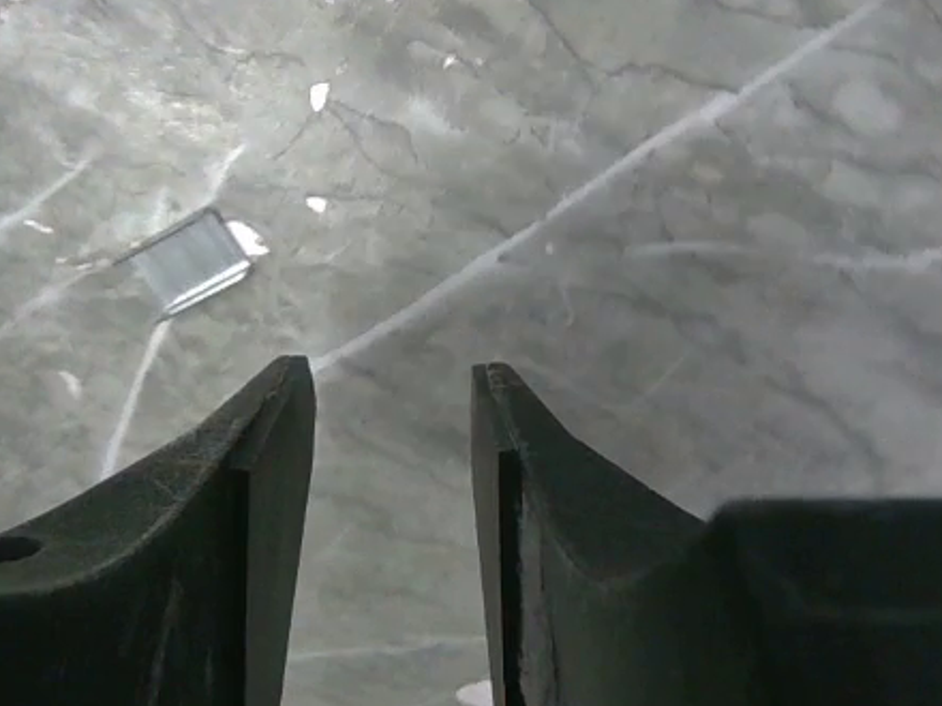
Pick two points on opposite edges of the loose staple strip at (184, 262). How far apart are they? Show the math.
Physical span ≈ 1.4 cm
Edge pixels: (165, 229), (204, 298)
Span in pixels = √((204 − 165)² + (298 − 229)²) = 79 px
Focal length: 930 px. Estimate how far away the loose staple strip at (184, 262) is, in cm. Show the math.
Depth = focal length × physical span ÷ span in pixels = 930 × 1.4 ÷ 79 = 16.5 cm
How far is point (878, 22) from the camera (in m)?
0.128
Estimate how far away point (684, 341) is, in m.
0.151
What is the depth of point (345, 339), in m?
0.160
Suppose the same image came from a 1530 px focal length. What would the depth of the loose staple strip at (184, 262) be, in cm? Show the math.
Depth = focal length × physical span ÷ span in pixels = 1530 × 1.4 ÷ 79 = 27.1 cm
